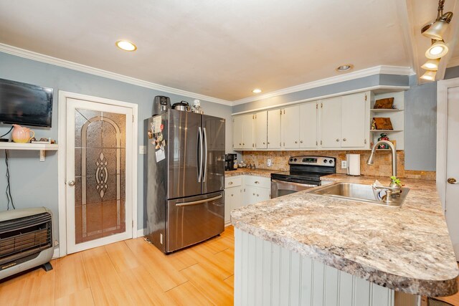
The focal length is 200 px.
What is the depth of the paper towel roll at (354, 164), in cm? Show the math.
Opposite edges: (353, 153), (353, 175)
Actual size ≈ 30.4 cm
Apparent size = 175 − 153 = 22 px
Distance = focal length × actual size / apparent size = 200 × 30.4 / 22 = 276.4 cm
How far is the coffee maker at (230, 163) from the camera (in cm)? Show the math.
Opposite edges: (230, 153), (230, 170)
Actual size ≈ 34.1 cm
Apparent size = 170 − 153 = 17 px
Distance = focal length × actual size / apparent size = 200 × 34.1 / 17 = 401.2 cm
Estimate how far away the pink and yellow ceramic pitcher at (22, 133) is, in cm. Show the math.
Opposite edges: (11, 133), (34, 133)
Actual size ≈ 22.4 cm
Apparent size = 34 − 11 = 23 px
Distance = focal length × actual size / apparent size = 200 × 22.4 / 23 = 194.8 cm
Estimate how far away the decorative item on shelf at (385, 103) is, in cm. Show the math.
Opposite edges: (374, 103), (393, 103)
Actual size ≈ 25.2 cm
Apparent size = 393 − 374 = 19 px
Distance = focal length × actual size / apparent size = 200 × 25.2 / 19 = 265.3 cm
